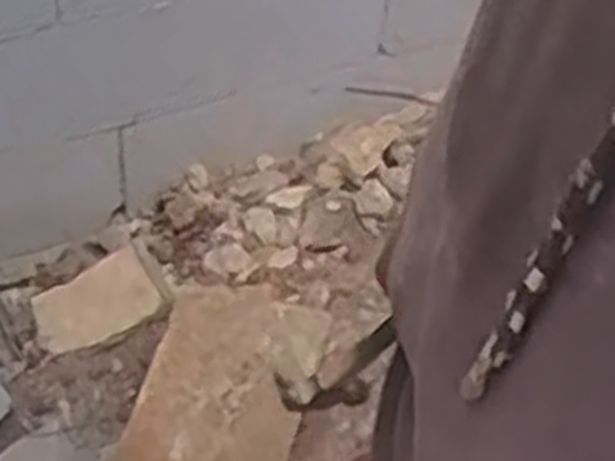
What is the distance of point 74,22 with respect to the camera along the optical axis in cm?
148.0

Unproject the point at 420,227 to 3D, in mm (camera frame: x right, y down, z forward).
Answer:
(34, -1, 362)

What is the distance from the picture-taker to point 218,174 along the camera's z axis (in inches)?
70.08

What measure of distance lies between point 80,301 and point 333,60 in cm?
53.4

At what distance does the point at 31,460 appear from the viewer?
4.668ft

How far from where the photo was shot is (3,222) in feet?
5.478

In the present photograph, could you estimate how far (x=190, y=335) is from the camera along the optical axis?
1487 mm

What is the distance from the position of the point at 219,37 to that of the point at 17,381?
57.0 cm

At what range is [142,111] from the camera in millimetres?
1660

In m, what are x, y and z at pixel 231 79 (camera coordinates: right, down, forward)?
(-0.114, -0.226, 1.702)

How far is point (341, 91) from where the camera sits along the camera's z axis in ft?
5.916

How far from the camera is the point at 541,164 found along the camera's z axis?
28.2cm

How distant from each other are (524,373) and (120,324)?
1360mm

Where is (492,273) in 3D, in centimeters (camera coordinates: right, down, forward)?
(4.8, 1.1, 30.7)

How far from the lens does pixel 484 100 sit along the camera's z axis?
31.8 centimetres

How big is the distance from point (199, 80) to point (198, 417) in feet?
1.707

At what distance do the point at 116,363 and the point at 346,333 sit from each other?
0.331 meters

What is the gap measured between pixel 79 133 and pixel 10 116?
0.381 ft
